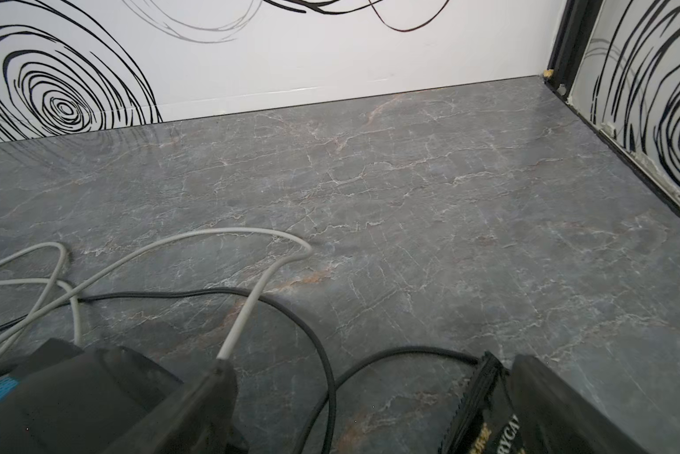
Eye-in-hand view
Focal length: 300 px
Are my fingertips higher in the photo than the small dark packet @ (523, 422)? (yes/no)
yes
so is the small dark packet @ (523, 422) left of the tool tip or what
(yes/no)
no
